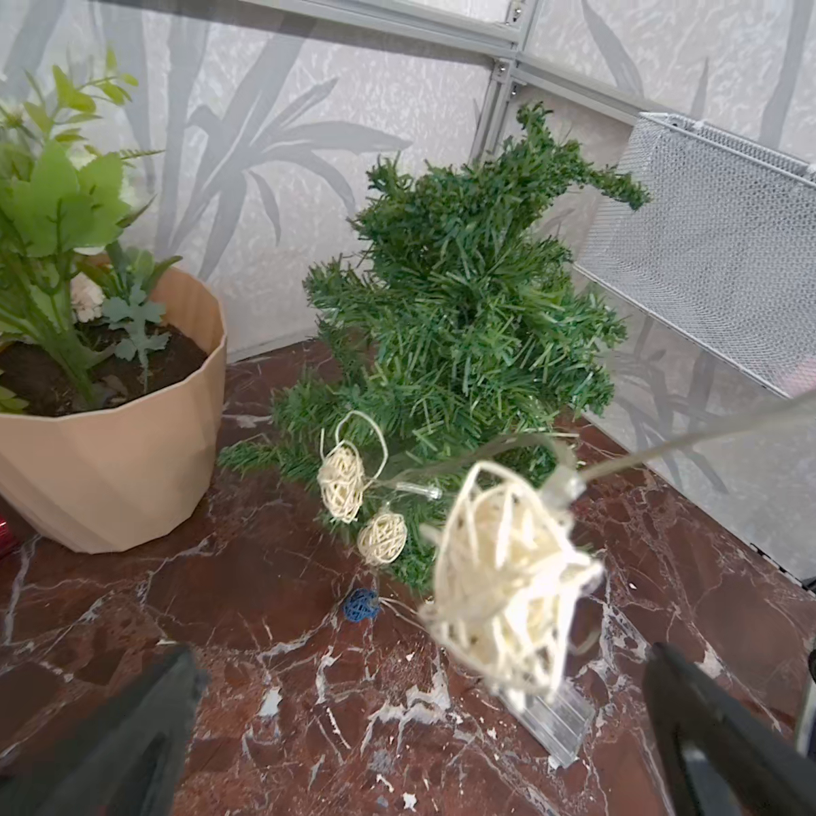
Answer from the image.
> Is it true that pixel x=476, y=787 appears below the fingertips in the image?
yes
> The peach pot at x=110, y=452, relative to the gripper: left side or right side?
left
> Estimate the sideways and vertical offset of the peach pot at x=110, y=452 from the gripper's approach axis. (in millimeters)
212 left and 79 down
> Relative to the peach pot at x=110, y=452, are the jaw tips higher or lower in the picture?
lower
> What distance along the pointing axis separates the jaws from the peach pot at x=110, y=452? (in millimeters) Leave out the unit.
203
